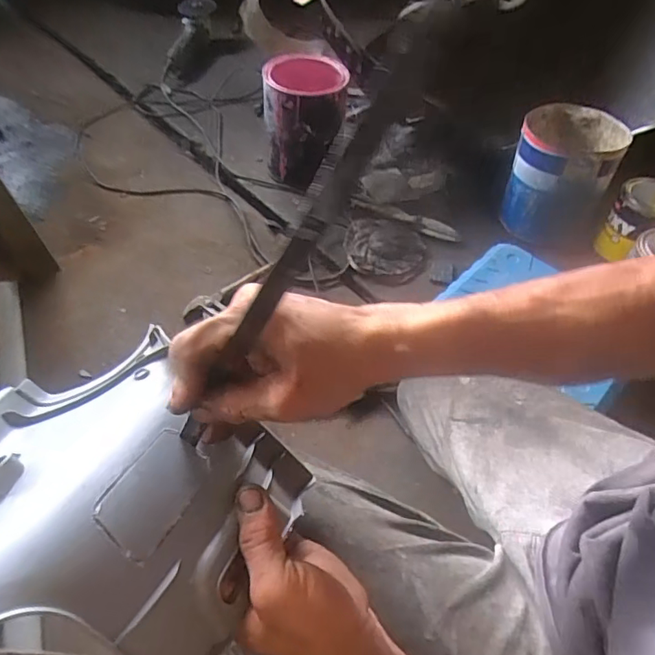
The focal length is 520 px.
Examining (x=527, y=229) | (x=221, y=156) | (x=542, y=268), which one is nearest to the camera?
(x=542, y=268)

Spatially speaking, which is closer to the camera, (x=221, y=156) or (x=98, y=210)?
(x=98, y=210)

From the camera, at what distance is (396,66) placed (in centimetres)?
118.6

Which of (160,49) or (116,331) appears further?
(160,49)

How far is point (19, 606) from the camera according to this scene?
0.714ft

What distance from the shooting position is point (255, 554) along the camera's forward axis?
281 millimetres

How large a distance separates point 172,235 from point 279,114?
0.296 meters

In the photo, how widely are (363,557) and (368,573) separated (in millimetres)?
10

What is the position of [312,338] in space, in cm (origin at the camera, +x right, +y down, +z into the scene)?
(-0.8, 0.6, 25.9)

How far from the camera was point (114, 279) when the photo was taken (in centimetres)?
89.0

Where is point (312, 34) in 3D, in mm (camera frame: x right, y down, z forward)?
(-38, -764, 1360)

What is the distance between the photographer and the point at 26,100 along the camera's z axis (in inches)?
49.25

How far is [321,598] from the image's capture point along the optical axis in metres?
0.278

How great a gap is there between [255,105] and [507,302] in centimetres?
105.2

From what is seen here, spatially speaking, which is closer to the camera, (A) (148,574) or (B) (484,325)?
(A) (148,574)

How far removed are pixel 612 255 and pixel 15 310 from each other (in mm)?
1000

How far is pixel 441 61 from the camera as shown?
1191 millimetres

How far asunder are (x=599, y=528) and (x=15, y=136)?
129.2 centimetres

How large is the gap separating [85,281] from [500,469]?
0.722 m

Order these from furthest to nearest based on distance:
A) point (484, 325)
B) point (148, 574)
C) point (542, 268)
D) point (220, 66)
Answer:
point (220, 66) > point (542, 268) > point (484, 325) > point (148, 574)

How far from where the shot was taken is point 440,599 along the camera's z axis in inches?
13.43

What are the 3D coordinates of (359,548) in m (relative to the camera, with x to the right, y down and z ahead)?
(0.021, 0.147, 0.346)

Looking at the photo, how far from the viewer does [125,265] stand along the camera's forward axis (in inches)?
35.85
